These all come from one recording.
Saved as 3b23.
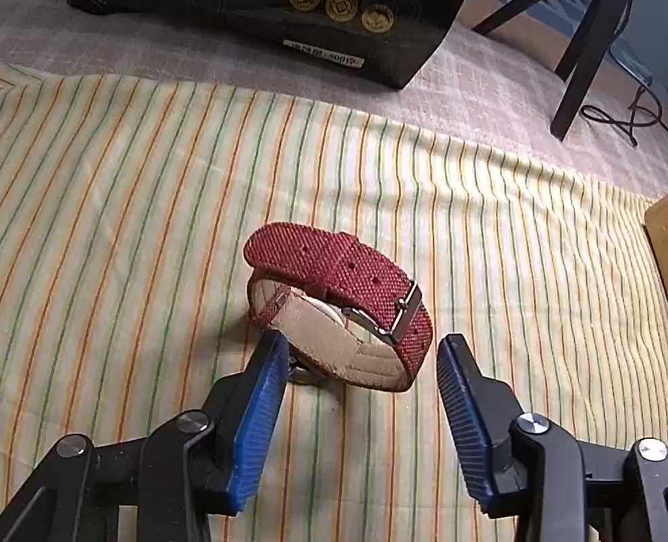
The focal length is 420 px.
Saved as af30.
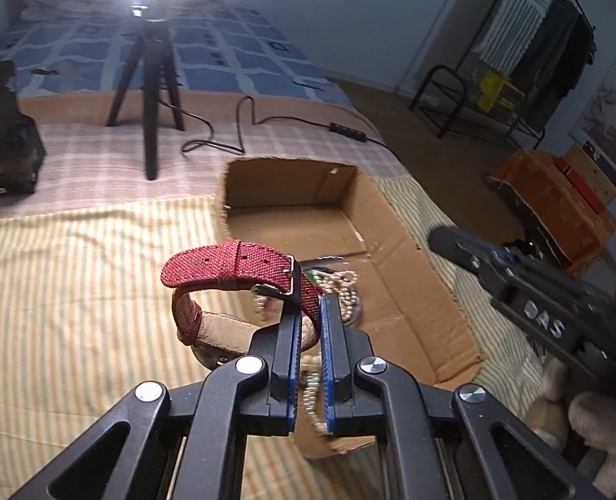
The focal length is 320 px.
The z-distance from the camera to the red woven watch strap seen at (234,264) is 0.105 meters.
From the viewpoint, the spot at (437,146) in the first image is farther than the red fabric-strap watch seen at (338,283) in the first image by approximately 0.107 meters.
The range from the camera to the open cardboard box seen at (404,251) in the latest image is 0.325 meters.
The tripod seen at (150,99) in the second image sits 0.295 meters from the camera.
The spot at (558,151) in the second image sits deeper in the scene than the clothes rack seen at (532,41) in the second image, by 0.952 meters.
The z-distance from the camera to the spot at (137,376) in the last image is 0.204 meters.
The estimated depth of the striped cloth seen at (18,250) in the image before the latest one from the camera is 0.123 meters.
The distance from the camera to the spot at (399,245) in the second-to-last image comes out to 0.180 meters.
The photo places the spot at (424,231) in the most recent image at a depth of 0.433 meters.
